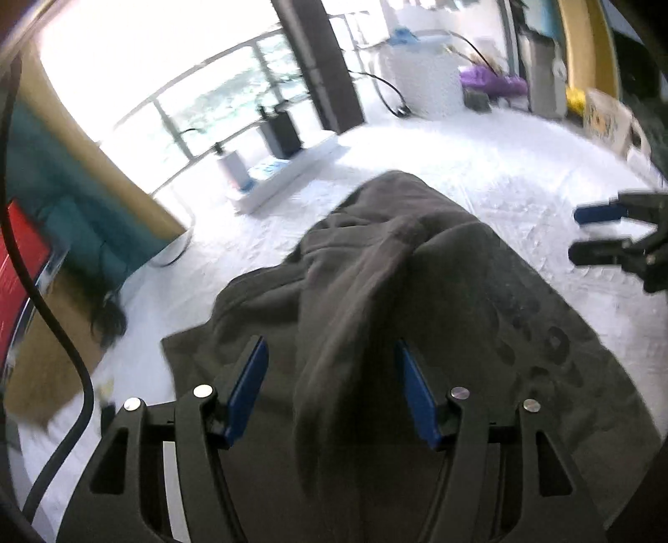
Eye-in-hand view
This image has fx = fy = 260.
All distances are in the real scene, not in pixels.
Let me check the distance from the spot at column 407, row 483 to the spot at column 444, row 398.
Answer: Approx. 65mm
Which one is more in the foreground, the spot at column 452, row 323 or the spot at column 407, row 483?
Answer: The spot at column 407, row 483
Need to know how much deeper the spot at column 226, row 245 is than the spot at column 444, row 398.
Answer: Approx. 231mm
